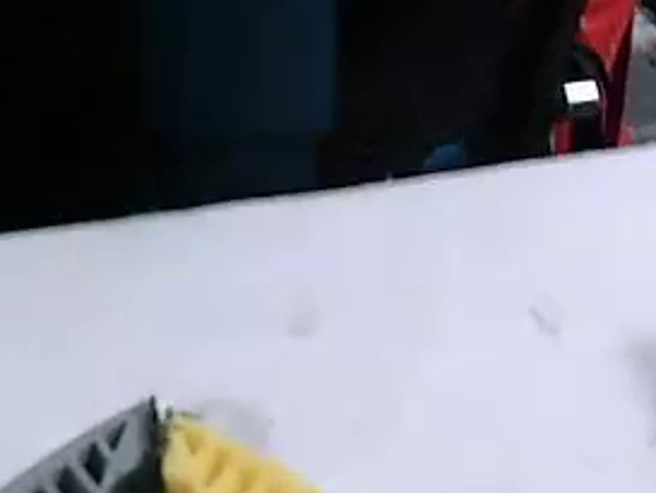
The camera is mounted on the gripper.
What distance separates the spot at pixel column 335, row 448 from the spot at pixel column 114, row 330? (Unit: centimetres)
12.2 centimeters
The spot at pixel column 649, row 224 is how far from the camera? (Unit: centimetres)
56.6 centimeters
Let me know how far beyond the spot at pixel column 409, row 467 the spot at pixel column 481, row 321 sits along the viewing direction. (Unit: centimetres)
7.1 centimeters
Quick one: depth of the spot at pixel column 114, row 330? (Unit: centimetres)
49.1 centimeters
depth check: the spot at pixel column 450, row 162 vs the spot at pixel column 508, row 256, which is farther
the spot at pixel column 450, row 162
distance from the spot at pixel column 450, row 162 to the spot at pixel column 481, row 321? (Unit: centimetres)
43.7 centimeters
